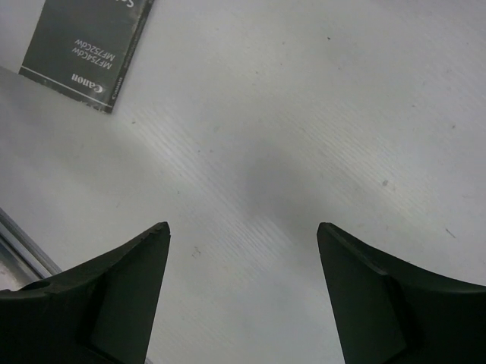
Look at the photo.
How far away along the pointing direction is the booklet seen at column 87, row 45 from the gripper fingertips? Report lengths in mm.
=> 187 millimeters
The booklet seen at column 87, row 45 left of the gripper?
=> Yes
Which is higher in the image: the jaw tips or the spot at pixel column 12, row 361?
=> The jaw tips
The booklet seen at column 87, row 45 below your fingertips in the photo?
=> No
